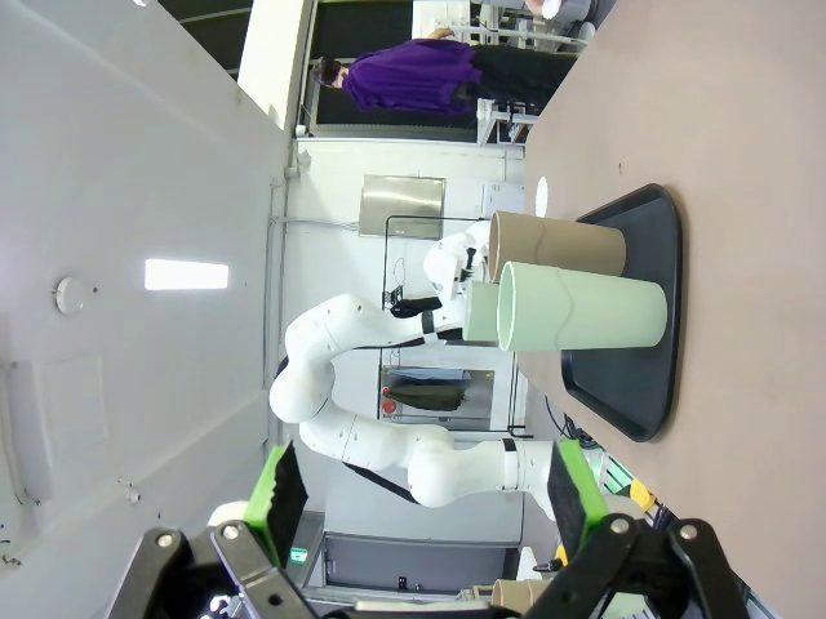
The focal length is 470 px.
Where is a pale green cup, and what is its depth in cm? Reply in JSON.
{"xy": [555, 308], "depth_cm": 40.2}
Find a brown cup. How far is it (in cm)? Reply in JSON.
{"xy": [529, 239], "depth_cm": 50.3}
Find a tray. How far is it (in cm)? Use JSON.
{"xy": [624, 383], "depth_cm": 50.0}
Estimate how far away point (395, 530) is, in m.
4.328
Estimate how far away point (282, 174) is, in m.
4.457
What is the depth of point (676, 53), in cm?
35.7
